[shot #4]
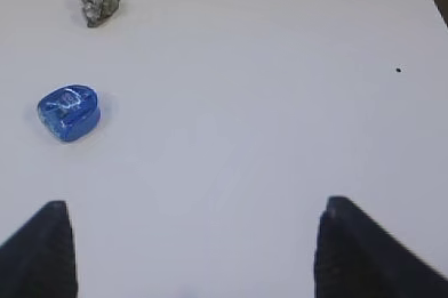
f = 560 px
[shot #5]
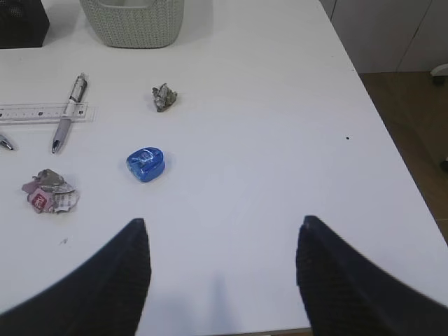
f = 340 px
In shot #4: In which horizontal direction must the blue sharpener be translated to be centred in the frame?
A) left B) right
B
